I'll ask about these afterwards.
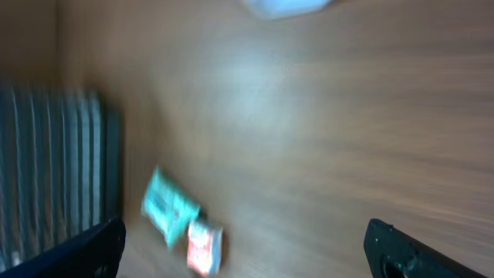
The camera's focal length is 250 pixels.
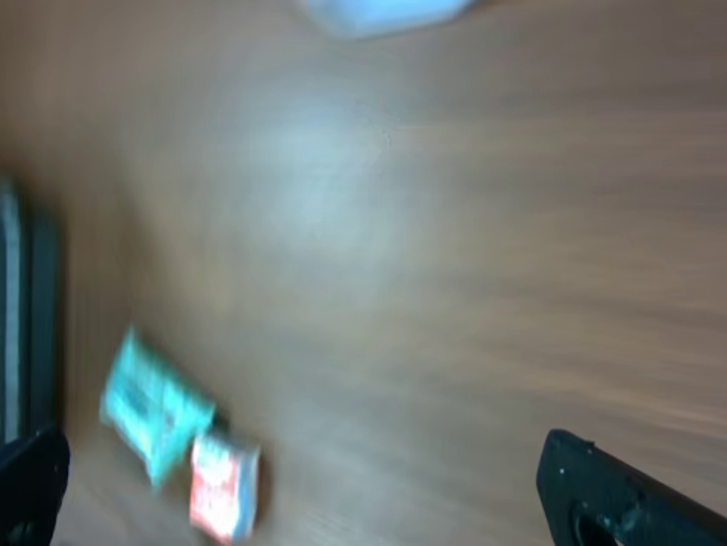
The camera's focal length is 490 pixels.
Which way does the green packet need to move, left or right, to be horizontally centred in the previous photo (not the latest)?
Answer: right
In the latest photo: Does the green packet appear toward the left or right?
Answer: left
